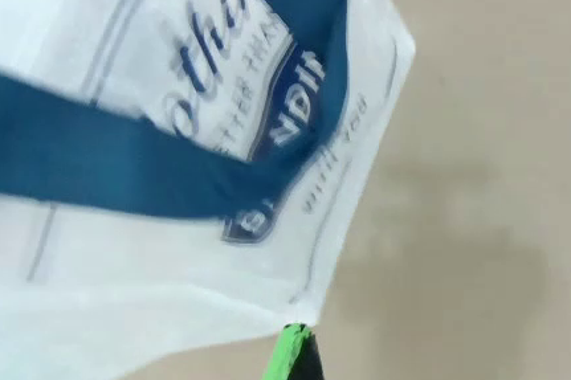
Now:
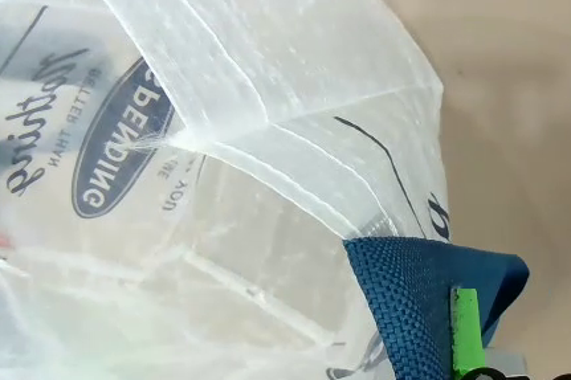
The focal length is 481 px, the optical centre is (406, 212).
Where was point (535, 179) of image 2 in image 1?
[514, 185]
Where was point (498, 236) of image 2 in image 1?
[475, 238]
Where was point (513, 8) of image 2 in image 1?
[502, 26]
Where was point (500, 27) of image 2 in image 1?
[489, 41]
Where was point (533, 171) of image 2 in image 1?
[512, 177]
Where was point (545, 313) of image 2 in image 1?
[517, 320]
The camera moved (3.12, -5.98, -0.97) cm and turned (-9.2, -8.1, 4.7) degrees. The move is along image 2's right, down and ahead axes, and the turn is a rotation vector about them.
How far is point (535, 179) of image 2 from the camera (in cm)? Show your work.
Match in image 1: (514, 185)
Lens distortion: small
With the camera's turn undone = (514, 185) rotated by (9.2, 8.1, -4.7) degrees = (586, 91)
Parallax in y = 91 - 179 = -88 px
Pixels from centre = 91 - 212 = -121 px
Depth = (focal length * move down - pixels from centre * move ahead) / parallax = (481 * (-5.98) - (-121) * (-0.97)) / (-88) = (-2876.38 - 117.37) / (-88) = -2993.75 / (-88) = 34.0 cm
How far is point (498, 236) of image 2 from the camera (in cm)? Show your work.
Match in image 1: (475, 238)
Lens distortion: small
With the camera's turn undone = (475, 238) rotated by (9.2, 8.1, -4.7) degrees = (546, 151)
Parallax in y = 151 - 236 = -85 px
Pixels from centre = 151 - 212 = -61 px
Depth = (focal length * move down - pixels from centre * move ahead) / parallax = (481 * (-5.98) - (-61) * (-0.97)) / (-85) = (-2876.38 - 59.17) / (-85) = -2935.55 / (-85) = 34.5 cm
